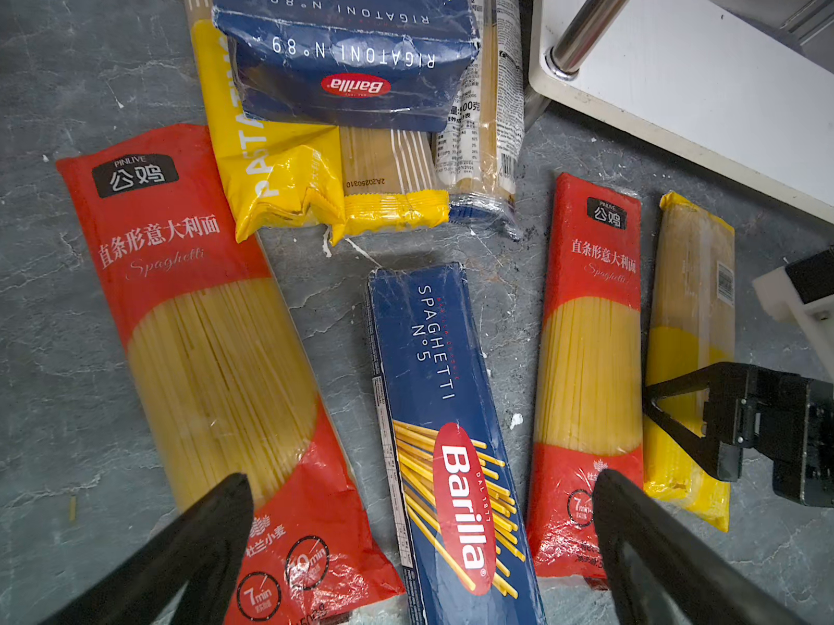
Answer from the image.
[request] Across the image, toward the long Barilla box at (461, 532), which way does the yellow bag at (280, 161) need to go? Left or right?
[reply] right
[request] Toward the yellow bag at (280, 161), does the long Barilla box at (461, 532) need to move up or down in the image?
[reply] up
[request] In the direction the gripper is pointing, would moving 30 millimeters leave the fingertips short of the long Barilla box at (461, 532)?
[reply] yes
